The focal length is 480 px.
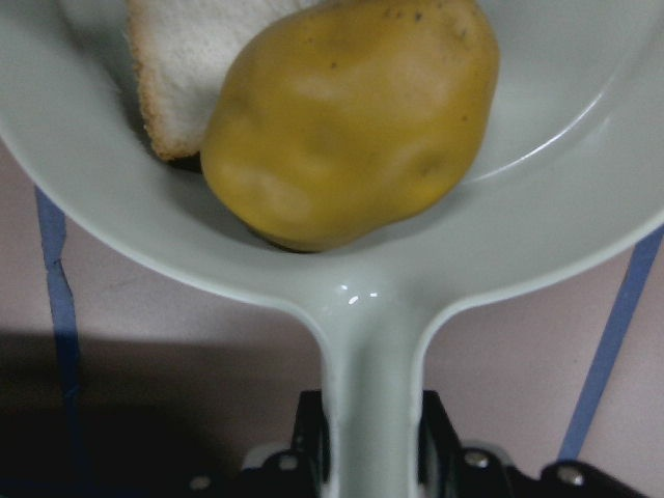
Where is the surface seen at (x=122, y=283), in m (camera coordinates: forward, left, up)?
(0.202, 0.089, -0.015)

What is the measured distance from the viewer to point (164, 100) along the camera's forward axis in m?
0.14

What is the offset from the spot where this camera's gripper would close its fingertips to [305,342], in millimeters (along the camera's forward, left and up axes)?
(54, 24, 16)

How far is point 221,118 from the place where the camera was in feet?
0.41

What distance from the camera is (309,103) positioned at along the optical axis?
0.11 metres

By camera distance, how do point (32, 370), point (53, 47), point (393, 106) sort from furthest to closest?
point (32, 370)
point (53, 47)
point (393, 106)

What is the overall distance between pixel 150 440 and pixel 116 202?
0.15 metres

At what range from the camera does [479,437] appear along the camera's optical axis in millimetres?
232

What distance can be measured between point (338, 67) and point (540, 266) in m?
0.07

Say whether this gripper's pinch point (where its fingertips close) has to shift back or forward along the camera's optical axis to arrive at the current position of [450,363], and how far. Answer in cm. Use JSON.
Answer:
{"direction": "forward", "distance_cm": 5.8}

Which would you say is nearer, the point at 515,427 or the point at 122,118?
the point at 122,118

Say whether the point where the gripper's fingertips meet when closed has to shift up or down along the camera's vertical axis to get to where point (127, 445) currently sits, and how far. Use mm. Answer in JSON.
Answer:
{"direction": "down", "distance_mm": 38}

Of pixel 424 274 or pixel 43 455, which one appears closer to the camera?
pixel 424 274

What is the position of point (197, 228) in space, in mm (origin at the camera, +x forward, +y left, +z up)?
(142, 40, 6)

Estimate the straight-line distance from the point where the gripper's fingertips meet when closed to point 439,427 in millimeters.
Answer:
33

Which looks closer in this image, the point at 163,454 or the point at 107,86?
the point at 107,86

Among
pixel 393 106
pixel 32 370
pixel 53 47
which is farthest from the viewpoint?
pixel 32 370

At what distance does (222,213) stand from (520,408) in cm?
16.8

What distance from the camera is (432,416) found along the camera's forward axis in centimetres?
13.9

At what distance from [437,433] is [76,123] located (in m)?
0.13

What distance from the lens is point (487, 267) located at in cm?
13.9

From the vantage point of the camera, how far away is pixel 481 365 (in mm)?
219

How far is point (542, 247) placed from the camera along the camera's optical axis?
0.452ft

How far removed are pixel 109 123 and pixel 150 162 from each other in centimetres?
1.7

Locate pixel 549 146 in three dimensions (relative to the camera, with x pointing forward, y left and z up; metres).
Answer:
(0.169, -0.075, 0.036)

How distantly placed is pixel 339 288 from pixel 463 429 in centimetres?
12.9

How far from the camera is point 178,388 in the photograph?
22.1 centimetres
